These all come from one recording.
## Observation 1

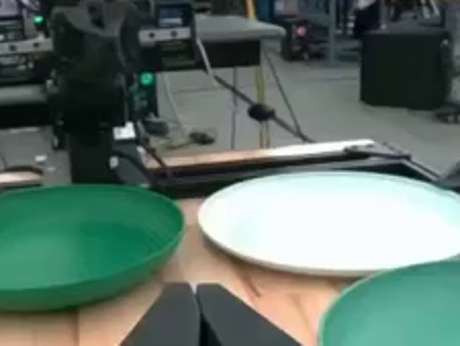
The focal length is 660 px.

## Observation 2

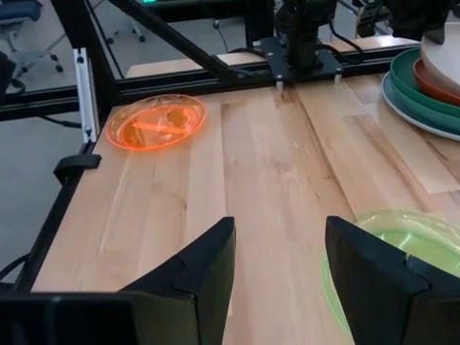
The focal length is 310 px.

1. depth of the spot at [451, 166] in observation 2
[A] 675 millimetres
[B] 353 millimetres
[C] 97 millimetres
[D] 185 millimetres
B
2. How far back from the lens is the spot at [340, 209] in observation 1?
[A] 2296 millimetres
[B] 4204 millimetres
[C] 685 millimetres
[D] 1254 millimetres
C
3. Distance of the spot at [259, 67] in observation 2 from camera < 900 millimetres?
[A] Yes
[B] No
A
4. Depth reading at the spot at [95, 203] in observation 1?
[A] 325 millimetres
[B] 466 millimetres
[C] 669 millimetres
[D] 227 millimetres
C
